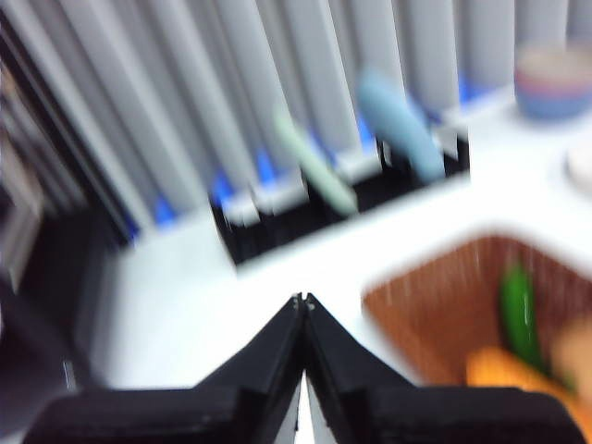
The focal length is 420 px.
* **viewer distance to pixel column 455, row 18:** 82.6cm
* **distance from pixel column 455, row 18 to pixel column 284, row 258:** 58.9cm
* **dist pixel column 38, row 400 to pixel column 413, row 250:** 51.7cm
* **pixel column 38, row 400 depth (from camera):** 51.9cm
